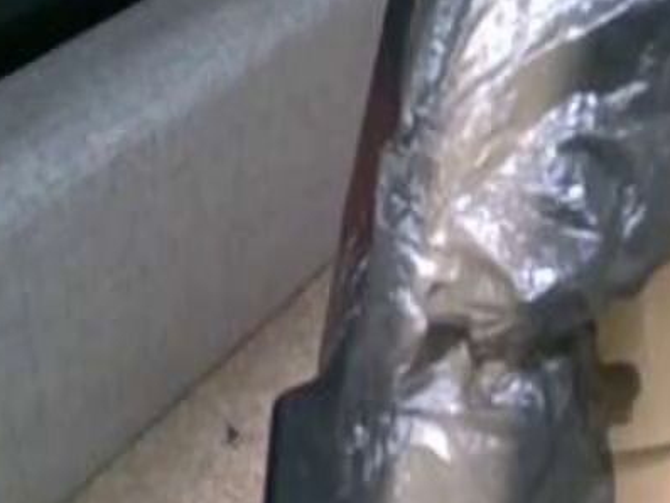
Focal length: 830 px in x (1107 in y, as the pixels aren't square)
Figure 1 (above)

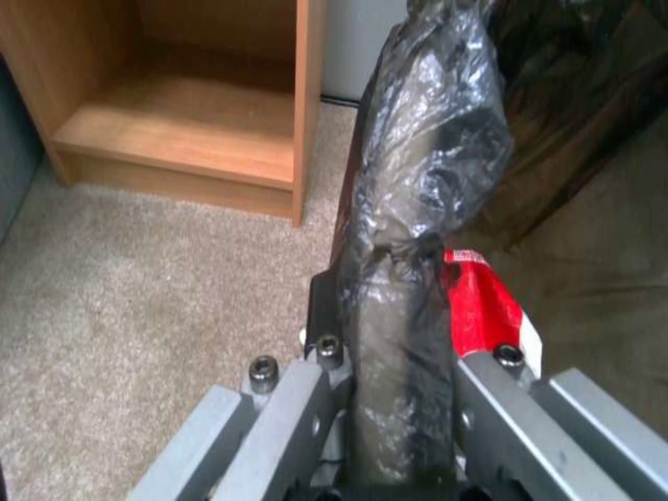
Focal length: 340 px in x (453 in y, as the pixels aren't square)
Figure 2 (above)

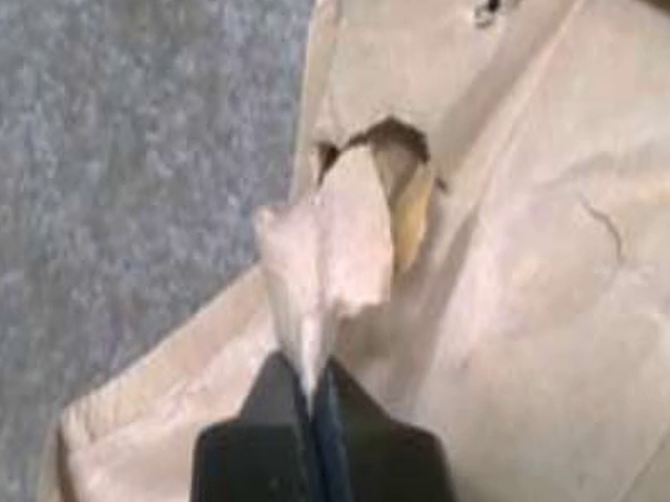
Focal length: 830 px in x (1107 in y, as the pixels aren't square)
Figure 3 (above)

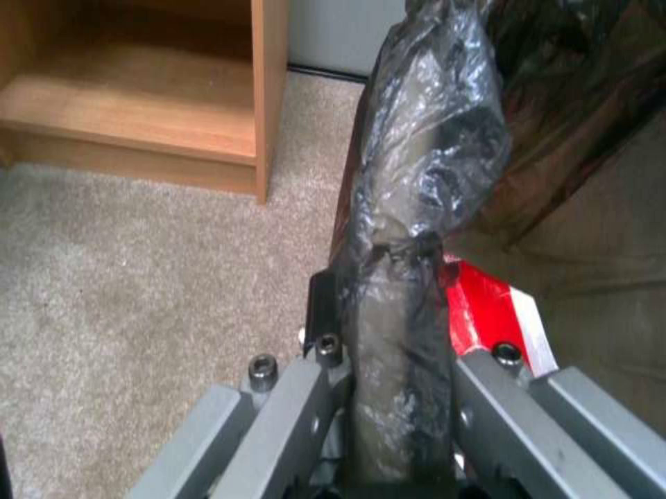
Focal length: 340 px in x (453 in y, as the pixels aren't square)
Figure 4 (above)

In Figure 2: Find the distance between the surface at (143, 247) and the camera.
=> The distance between the camera and the surface at (143, 247) comes out to 50.7 cm.
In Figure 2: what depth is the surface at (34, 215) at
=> The distance between the camera and the surface at (34, 215) comes out to 50.5 cm.
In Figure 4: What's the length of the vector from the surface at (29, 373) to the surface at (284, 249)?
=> The 3D distance between the surface at (29, 373) and the surface at (284, 249) comes to 30.8 cm.
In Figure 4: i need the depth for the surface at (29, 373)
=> The depth of the surface at (29, 373) is 36.6 cm.
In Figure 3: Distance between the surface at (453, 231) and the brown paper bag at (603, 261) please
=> The direct distance between the surface at (453, 231) and the brown paper bag at (603, 261) works out to 2.6 cm.
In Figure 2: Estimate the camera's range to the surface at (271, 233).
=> In camera coordinates, the surface at (271, 233) has a depth of 55.0 cm.
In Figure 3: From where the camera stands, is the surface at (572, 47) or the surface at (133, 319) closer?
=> Depth-wise, of the surface at (572, 47) and the surface at (133, 319), the nearer is the surface at (572, 47).
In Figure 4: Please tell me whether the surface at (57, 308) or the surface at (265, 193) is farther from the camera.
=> Between the surface at (57, 308) and the surface at (265, 193), the object deeper in the scene is the surface at (265, 193).
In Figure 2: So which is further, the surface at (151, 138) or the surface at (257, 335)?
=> Between the surface at (151, 138) and the surface at (257, 335), the object deeper in the scene is the surface at (151, 138).
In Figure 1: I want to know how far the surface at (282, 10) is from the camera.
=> The distance between the lens and the surface at (282, 10) is 39.2 cm.
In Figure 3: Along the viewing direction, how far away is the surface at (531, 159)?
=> The surface at (531, 159) appears at a camera distance of 15.6 cm.
